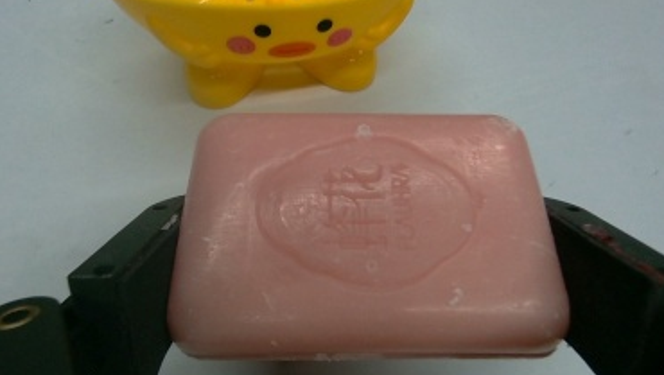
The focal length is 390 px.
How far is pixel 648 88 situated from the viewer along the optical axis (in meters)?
0.20

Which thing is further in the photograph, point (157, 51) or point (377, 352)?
point (157, 51)

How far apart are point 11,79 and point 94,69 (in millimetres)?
35

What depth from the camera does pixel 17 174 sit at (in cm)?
14.8

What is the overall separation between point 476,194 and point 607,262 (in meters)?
0.03

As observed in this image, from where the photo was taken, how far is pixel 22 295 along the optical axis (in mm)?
128

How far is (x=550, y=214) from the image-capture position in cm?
8.3

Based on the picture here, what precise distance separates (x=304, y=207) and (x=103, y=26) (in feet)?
0.59

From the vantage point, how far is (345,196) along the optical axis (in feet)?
0.25

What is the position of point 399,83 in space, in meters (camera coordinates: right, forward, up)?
(0.032, 0.190, 0.050)

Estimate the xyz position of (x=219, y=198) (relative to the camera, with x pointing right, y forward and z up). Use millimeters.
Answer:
(-22, 76, -2)

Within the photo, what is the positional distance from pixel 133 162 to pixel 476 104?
6.11 inches

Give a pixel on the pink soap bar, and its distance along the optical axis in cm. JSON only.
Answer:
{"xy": [366, 235], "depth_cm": 7.3}

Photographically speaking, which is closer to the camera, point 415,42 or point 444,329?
point 444,329

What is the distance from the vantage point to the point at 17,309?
60mm

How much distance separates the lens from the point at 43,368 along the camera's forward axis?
49 millimetres

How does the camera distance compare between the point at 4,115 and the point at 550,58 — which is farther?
the point at 550,58

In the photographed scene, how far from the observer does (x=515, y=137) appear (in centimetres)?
8.5
